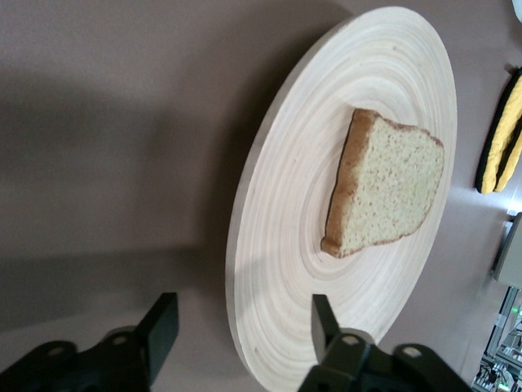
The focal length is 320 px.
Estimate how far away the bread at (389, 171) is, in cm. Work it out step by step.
Physical size ≈ 10.9 cm
Opposite edges: (368, 246), (403, 125)
Size in pixels = √((403 − 368)² + (246 − 125)²) = 126 px
Depth = focal length × physical size ÷ size in pixels = 320 × 10.9 ÷ 126 = 27.7 cm
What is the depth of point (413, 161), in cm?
28.8
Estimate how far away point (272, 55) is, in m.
0.20
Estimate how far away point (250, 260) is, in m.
0.18
